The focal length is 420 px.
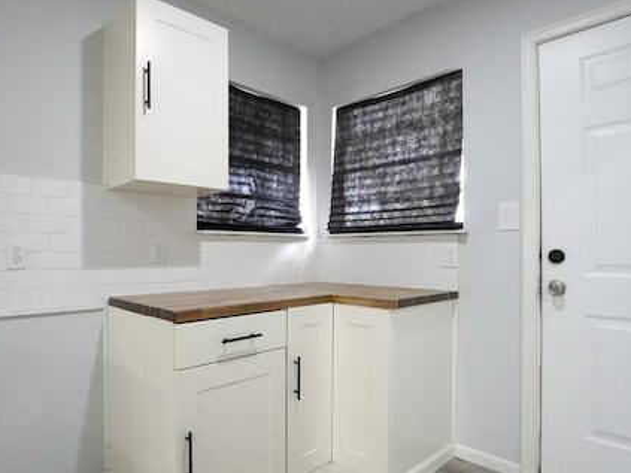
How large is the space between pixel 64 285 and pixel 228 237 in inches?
35.1

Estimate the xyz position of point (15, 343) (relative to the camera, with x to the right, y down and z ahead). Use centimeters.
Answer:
(-120, 43, 151)

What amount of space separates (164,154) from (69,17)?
2.48ft

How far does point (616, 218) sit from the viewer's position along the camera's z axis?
1.87 meters

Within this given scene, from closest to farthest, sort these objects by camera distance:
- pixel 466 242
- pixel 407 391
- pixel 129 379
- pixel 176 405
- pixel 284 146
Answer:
pixel 176 405 < pixel 129 379 < pixel 407 391 < pixel 466 242 < pixel 284 146

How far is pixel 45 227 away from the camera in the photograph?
1.61 metres

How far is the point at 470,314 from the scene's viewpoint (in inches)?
87.4

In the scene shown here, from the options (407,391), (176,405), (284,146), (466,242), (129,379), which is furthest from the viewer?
(284,146)

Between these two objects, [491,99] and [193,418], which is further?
[491,99]

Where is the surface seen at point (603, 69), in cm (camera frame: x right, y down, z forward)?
(119, -69, 193)

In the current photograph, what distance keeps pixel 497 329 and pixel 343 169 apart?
1.31m

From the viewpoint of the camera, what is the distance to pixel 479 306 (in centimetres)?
219

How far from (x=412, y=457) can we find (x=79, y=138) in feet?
6.81

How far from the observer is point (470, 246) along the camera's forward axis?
2.24 meters

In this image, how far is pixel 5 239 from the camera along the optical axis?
150cm

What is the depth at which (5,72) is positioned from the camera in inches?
61.1

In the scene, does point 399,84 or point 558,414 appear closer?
point 558,414

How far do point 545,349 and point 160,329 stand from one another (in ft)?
5.63

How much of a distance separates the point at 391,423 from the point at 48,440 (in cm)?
145

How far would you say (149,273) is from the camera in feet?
6.38

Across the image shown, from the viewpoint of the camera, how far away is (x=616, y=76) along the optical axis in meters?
1.90

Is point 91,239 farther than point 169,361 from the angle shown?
Yes

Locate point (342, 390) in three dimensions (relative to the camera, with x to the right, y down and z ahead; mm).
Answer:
(115, 724, 1952)
